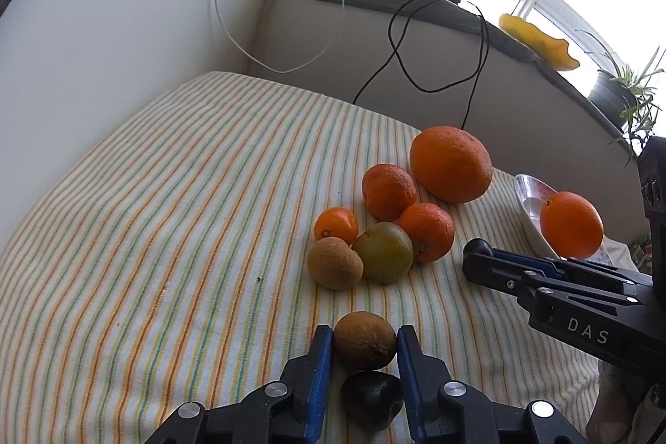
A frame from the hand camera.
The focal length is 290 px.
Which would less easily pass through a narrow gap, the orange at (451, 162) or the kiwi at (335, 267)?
the orange

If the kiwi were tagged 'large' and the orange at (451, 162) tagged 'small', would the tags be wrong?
yes

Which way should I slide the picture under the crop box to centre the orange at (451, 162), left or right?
left

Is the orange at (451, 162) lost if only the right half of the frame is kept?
no

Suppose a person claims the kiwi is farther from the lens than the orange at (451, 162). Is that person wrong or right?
wrong

